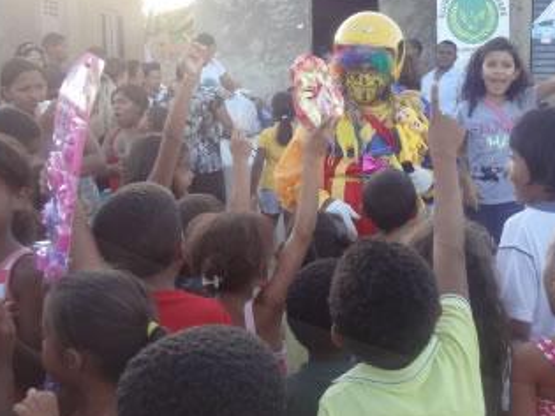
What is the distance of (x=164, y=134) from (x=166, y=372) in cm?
182

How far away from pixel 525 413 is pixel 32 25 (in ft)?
48.9

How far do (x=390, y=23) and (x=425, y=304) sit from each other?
195 cm

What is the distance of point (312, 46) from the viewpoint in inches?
421

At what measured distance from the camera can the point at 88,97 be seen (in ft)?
6.77

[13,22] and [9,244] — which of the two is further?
[13,22]

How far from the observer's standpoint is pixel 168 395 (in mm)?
1214

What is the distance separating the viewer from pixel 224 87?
22.0ft

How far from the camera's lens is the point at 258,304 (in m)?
2.45

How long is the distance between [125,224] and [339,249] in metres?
1.21

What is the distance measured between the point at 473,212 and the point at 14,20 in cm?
1262

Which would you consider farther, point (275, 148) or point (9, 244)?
point (275, 148)

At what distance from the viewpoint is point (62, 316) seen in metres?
1.68

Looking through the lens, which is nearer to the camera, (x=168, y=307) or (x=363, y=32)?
(x=168, y=307)

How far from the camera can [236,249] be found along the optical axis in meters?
2.30

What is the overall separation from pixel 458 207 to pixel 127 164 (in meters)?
2.00

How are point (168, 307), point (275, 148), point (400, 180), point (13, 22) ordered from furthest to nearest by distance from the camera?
point (13, 22), point (275, 148), point (400, 180), point (168, 307)

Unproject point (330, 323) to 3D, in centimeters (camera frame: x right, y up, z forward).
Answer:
(14, -30, 206)

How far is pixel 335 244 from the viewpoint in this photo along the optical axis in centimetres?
318

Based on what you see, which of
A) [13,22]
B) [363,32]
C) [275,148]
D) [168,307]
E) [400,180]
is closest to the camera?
[168,307]

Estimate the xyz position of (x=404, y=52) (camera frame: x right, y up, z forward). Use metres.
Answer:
(0.57, 0.70, 3.52)

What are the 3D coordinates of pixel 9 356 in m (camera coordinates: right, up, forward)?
(-0.57, -0.32, 1.75)

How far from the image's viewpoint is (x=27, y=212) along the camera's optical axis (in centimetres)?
261
